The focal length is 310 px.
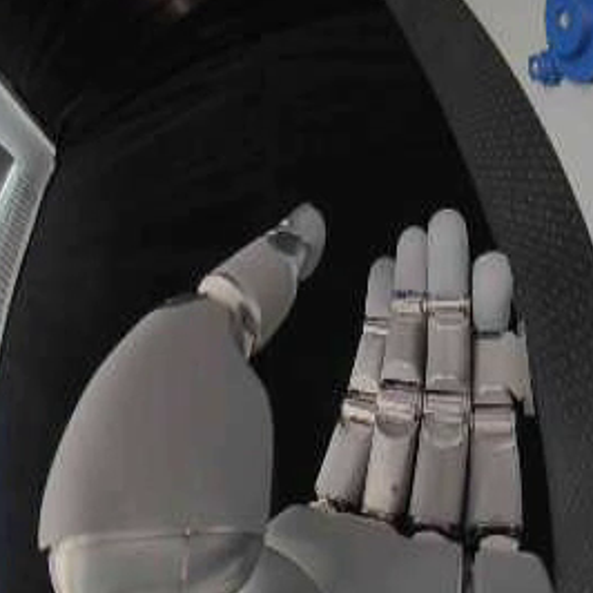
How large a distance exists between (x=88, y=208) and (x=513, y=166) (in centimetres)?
140.7

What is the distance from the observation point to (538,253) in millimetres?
221

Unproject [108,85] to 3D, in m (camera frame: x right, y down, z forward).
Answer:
(-0.937, -0.869, 1.215)

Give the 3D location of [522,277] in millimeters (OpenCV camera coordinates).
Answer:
(230, -21, 255)

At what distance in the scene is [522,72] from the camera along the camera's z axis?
7.29 inches

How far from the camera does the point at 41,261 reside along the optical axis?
3.654ft

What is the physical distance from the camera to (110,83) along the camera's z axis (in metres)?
1.208

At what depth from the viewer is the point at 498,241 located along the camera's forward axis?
302mm

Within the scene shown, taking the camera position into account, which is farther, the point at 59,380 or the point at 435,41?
the point at 59,380

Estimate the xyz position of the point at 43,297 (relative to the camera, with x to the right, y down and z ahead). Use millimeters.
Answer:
(-1085, -24, 1022)

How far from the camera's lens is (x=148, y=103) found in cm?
122.0

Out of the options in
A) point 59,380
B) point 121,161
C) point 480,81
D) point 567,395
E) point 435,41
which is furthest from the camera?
point 121,161

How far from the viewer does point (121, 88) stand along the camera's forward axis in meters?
1.245

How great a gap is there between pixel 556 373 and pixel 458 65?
1.001 feet

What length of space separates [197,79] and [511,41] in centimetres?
125.3

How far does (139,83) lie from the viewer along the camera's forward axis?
1250mm

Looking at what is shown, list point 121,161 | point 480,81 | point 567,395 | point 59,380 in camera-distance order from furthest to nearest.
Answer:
1. point 121,161
2. point 59,380
3. point 480,81
4. point 567,395

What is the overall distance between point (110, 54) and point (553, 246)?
5.404ft

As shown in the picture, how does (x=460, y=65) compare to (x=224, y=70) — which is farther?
(x=224, y=70)

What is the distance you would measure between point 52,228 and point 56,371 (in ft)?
2.148

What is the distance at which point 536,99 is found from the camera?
0.178 meters

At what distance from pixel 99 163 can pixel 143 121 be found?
267mm
